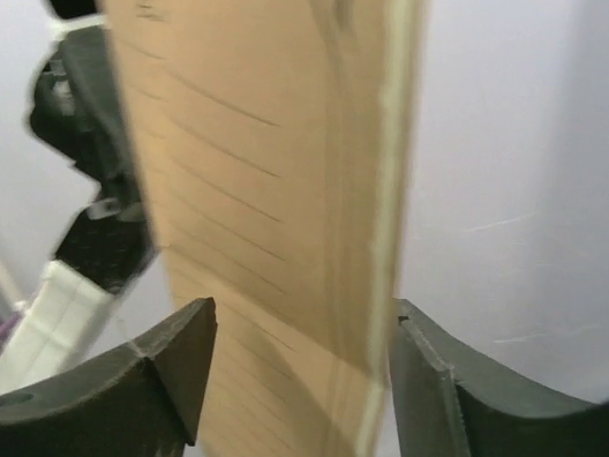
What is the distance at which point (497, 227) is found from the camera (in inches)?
28.14

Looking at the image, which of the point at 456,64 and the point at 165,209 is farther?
the point at 456,64

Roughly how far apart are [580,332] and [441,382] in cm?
80.0

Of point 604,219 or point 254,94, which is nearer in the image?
point 254,94

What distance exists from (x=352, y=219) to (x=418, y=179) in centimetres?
60.8

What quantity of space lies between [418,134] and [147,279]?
43.4 centimetres

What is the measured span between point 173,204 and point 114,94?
110 mm

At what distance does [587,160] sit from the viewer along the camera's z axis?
0.69m

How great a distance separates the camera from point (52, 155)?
27.50 inches

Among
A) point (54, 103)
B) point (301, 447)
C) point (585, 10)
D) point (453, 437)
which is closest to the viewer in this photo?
point (453, 437)

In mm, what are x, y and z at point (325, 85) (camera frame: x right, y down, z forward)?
(4, -29, 103)

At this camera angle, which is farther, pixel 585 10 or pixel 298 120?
pixel 585 10

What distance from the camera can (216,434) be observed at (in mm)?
211

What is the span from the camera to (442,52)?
0.66 metres

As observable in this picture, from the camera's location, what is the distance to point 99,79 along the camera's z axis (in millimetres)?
252

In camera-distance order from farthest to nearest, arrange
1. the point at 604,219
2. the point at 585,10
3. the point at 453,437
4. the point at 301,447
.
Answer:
the point at 604,219
the point at 585,10
the point at 301,447
the point at 453,437

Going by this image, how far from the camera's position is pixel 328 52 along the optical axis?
9.9cm

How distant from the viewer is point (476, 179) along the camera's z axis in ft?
2.29

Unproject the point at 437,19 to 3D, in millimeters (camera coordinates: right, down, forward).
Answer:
(172, -269, 645)

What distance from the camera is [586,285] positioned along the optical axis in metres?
0.74

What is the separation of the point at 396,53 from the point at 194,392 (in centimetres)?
9.0

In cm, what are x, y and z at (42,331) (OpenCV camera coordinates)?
(-20.3, 8.0, 39.1)

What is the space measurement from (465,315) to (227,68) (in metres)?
0.70
